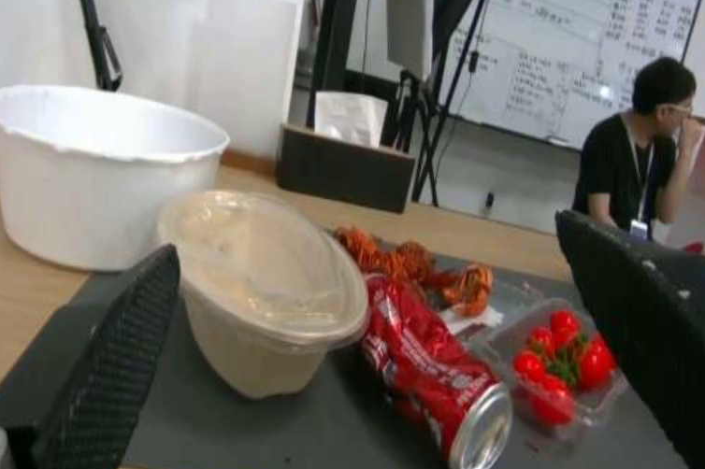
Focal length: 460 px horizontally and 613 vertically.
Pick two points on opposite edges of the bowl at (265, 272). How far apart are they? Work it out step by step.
Physical size ≈ 16.8 cm
Edges: (238, 192), (305, 386)
Size in the image = √((305 − 238)² + (386 − 192)²) = 205 px
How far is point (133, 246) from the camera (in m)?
0.410
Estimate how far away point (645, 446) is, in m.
0.375
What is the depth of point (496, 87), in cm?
268.7
